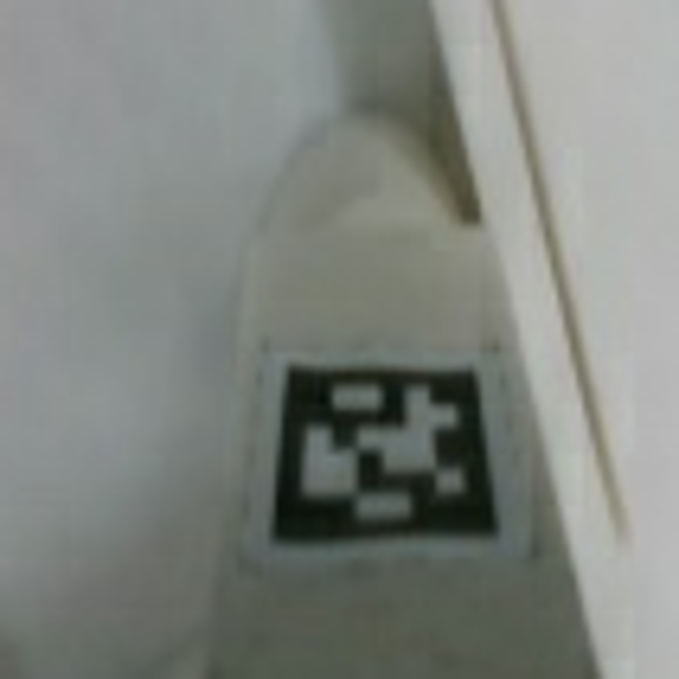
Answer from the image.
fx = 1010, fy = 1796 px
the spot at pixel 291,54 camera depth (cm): 14.8
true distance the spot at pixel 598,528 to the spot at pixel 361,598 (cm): 6.7
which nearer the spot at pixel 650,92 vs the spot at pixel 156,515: spot at pixel 650,92
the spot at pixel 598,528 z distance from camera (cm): 13.6
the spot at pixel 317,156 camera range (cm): 14.5
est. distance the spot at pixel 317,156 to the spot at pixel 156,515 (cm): 4.4
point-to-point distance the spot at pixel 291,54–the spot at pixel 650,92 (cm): 5.2
